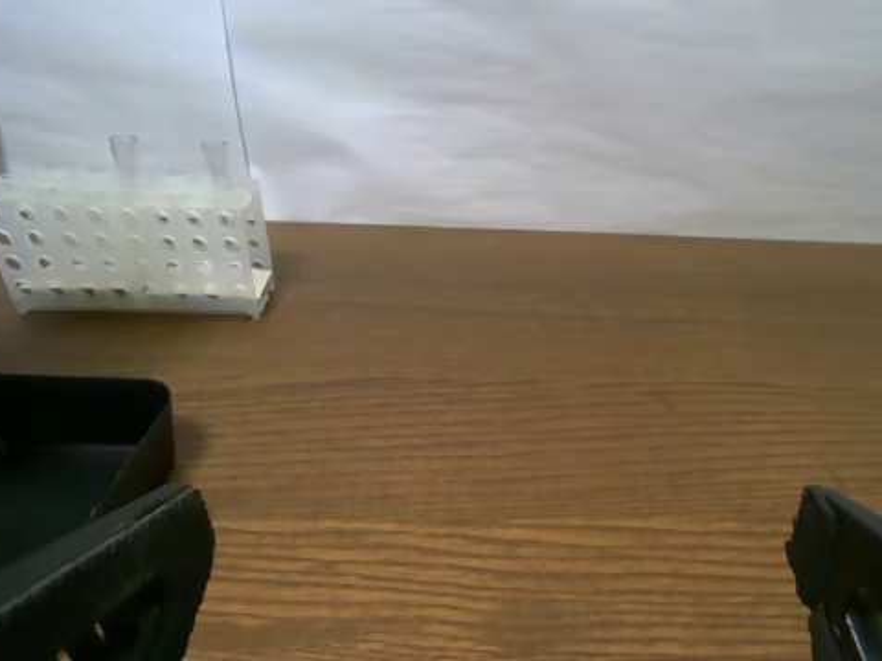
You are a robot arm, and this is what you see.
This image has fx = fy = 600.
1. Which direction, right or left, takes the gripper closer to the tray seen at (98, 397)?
left
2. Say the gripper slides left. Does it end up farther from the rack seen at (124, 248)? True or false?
false
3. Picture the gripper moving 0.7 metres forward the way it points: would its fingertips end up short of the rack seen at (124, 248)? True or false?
false
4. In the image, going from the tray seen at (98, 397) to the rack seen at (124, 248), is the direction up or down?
up
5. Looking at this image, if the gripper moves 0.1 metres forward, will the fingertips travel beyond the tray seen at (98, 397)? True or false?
false
